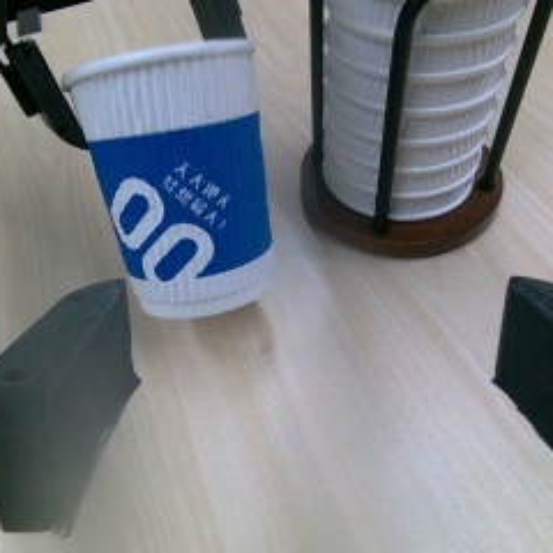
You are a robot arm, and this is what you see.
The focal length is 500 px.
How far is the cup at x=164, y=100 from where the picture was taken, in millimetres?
It's 150 millimetres away.

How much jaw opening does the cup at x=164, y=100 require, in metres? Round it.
I'd say 0.06 metres.

